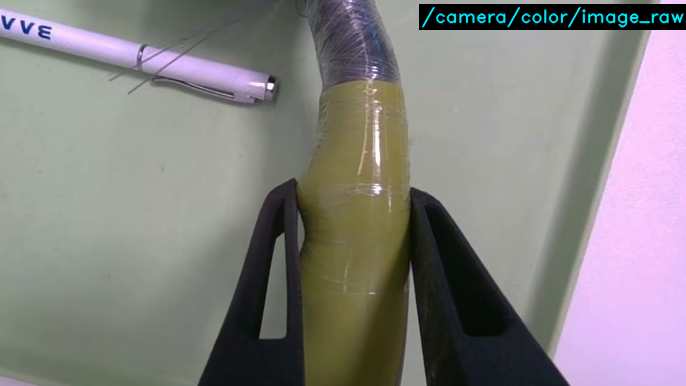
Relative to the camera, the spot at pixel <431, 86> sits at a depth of 16.7 centimeters.
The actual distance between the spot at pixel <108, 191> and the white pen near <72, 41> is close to 5.2 centimeters.
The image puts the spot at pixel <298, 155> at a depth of 16.3 centimeters.
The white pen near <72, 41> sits 14.9 centimeters from the camera.
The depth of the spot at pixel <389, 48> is 12.8 centimeters.
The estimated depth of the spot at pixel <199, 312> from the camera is 15.9 centimeters.
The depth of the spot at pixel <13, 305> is 15.3 centimeters.
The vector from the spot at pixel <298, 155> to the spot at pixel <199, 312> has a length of 6.7 centimeters.
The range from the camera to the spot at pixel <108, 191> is 15.7 centimeters.
